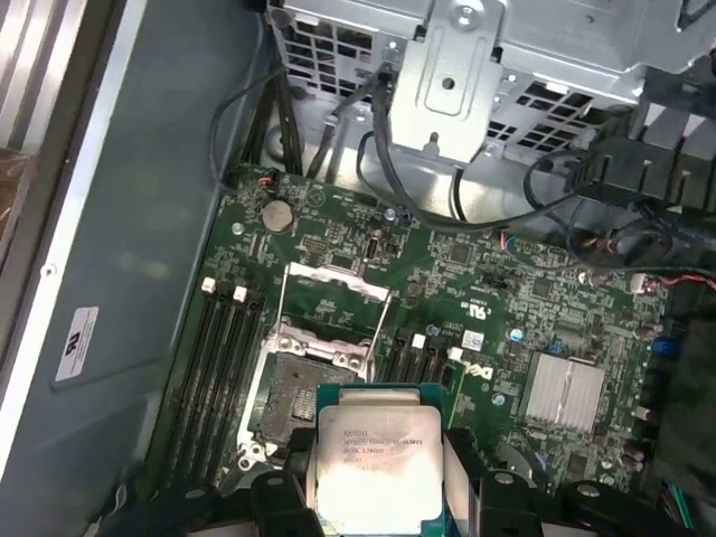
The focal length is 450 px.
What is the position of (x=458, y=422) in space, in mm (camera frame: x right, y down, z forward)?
(67, 97, 287)

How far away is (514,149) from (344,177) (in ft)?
0.40

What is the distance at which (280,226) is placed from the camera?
288 mm

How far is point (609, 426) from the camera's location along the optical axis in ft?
0.95

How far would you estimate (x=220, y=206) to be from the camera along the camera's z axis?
11.58 inches

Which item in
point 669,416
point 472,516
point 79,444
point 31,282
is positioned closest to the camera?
point 472,516

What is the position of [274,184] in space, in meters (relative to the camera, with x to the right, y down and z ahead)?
(-0.051, -0.057, 0.283)

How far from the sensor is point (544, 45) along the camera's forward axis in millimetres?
218

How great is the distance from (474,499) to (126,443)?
230mm

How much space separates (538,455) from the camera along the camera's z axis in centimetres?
28.8

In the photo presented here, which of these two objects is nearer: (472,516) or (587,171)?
(472,516)

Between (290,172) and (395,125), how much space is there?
112 millimetres

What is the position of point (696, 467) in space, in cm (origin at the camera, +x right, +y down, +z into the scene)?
(19.1, 10.8, 24.6)

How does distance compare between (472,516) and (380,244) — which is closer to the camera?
(472,516)

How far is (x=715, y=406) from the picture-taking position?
24.2 centimetres

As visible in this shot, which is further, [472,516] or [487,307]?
[487,307]

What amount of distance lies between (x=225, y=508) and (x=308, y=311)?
0.19 m

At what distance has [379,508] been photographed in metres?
0.15

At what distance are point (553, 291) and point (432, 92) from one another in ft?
0.52

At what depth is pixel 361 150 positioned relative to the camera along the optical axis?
294 millimetres

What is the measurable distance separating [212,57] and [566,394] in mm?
287

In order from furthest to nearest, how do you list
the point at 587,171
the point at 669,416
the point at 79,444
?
the point at 669,416 → the point at 587,171 → the point at 79,444

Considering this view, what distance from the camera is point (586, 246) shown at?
291mm
